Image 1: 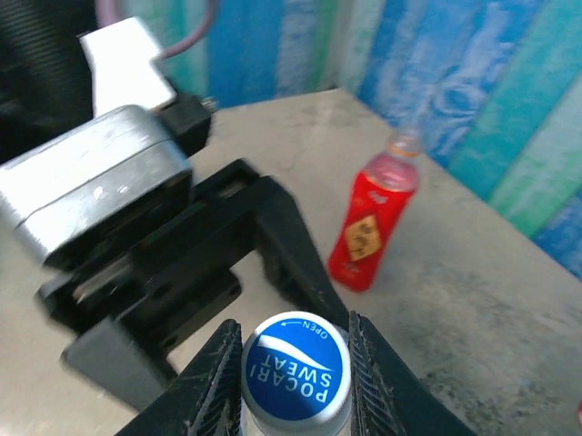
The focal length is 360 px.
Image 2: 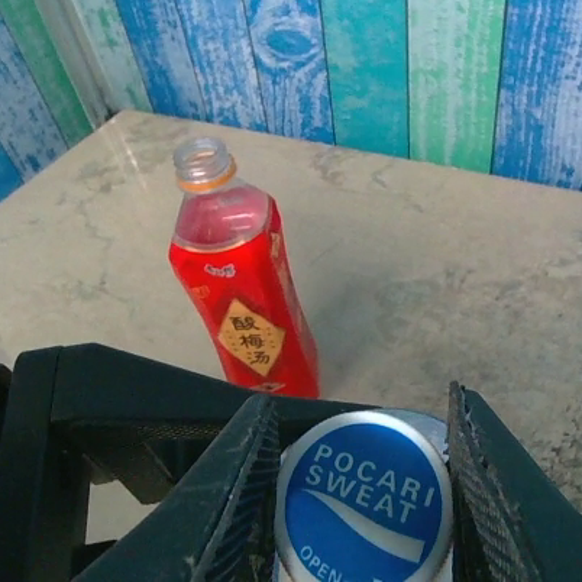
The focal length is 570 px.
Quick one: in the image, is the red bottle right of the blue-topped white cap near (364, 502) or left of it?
left
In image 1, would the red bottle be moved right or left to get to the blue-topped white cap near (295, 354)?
left
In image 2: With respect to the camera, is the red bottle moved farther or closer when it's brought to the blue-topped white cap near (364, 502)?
closer
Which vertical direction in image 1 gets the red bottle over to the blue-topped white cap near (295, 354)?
down
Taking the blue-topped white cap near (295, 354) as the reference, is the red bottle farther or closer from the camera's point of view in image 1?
farther
